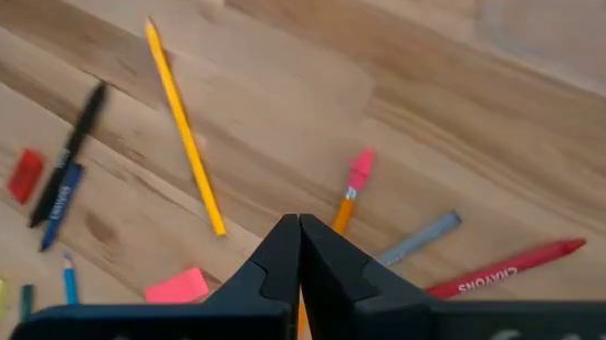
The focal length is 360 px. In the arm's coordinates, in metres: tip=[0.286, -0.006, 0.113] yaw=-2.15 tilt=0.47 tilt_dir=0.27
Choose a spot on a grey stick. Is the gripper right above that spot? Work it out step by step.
Grey stick: at (416, 238)
Where the gripper would land: (355, 187)
Error right in the picture ≈ 0.037 m
Error up in the picture ≈ -0.031 m
Picture right, in the arm's axes = (cos(yaw), sin(yaw)) = (cos(-2.15), sin(-2.15)) = (-0.547, -0.837)
Picture up, in the arm's axes = (-sin(yaw), cos(yaw)) = (0.837, -0.547)
Move = error right × picture right + error up × picture up = 0.037 × (-0.547, -0.837) + (-0.031) × (0.837, -0.547) = (-0.046, -0.014) m
Goal = tip + move = (0.286, -0.006) + (-0.046, -0.014) = (0.240, -0.020) m
Distance to move = √((-0.046)² + (-0.014)²) = 0.048 m
Lined up (within 0.02 m)? 0.048 ≥ 0.02, so no
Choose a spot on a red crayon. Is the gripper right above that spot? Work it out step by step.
Red crayon: at (511, 268)
Where the gripper would land: (355, 187)
Error right in the picture ≈ 0.088 m
Error up in the picture ≈ -0.043 m
Picture right, in the arm's axes = (cos(yaw), sin(yaw)) = (cos(-2.15), sin(-2.15)) = (-0.547, -0.837)
Picture up, in the arm's axes = (-sin(yaw), cos(yaw)) = (0.837, -0.547)
Move = error right × picture right + error up × picture up = 0.088 × (-0.547, -0.837) + (-0.043) × (0.837, -0.547) = (-0.084, -0.050) m
Goal = tip + move = (0.286, -0.006) + (-0.084, -0.050) = (0.202, -0.056) m
Distance to move = √((-0.084)² + (-0.050)²) = 0.098 m
Lined up (within 0.02 m)? 0.098 ≥ 0.02, so no
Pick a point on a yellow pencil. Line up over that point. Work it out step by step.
Yellow pencil: at (184, 128)
Where the gripper would land: (355, 187)
Error right in the picture ≈ -0.121 m
Error up in the picture ≈ 0.038 m
Picture right, in the arm's axes = (cos(yaw), sin(yaw)) = (cos(-2.15), sin(-2.15)) = (-0.547, -0.837)
Picture up, in the arm's axes = (-sin(yaw), cos(yaw)) = (0.837, -0.547)
Move = error right × picture right + error up × picture up = -0.121 × (-0.547, -0.837) + 0.038 × (0.837, -0.547) = (0.098, 0.080) m
Goal = tip + move = (0.286, -0.006) + (0.098, 0.080) = (0.384, 0.074) m
Distance to move = √(0.098² + 0.080²) = 0.127 m
Lined up before moving (within 0.02 m)? 0.127 ≥ 0.02, so no
